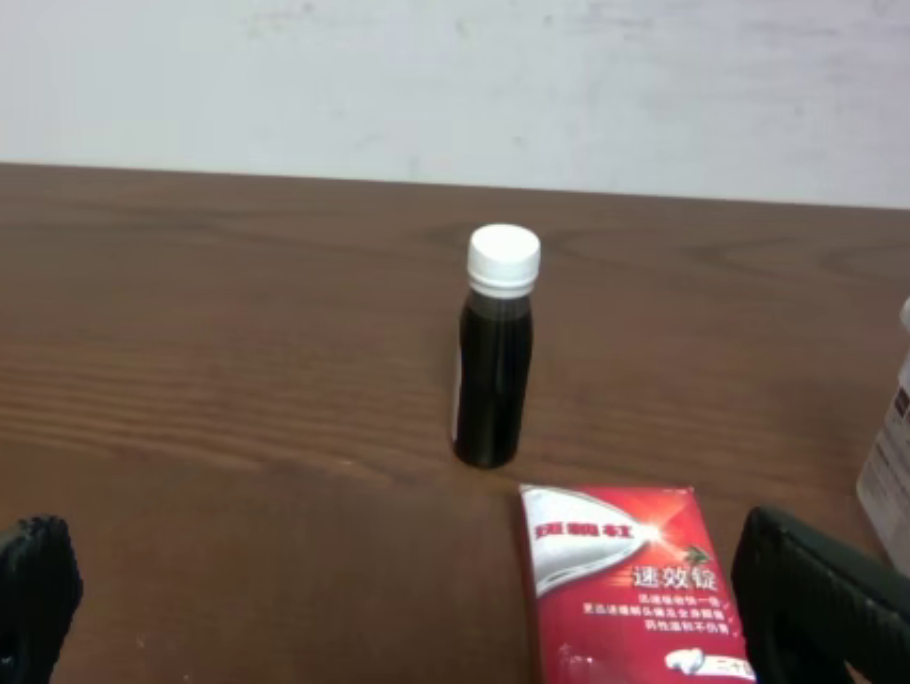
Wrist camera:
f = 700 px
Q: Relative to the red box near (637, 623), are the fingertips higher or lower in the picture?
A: Higher.
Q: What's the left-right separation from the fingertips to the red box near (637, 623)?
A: 82 mm to the right.
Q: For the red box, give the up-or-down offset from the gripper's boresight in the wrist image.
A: 123 mm down.
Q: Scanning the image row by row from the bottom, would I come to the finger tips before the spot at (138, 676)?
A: No.
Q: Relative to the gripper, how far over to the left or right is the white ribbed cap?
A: 48 mm to the right.
